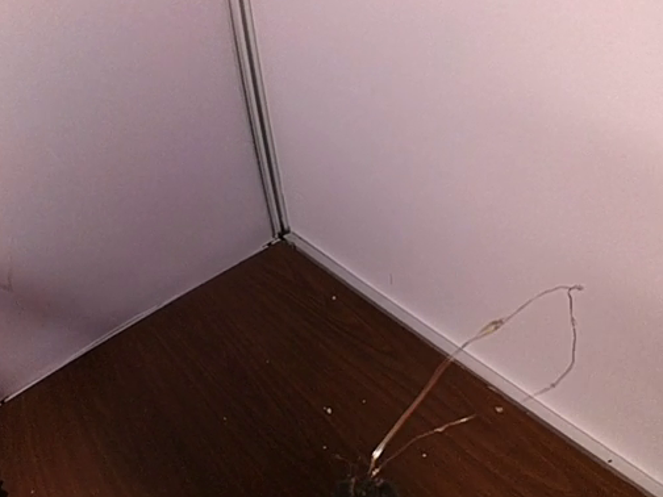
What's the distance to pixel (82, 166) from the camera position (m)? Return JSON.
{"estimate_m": 0.62}
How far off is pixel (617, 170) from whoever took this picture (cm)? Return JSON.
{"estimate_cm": 33}
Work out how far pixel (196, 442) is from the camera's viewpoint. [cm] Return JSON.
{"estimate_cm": 53}
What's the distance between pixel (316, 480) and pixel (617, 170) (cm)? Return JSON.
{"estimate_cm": 46}
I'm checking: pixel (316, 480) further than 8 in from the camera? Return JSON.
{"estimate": true}
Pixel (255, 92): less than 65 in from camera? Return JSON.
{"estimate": true}
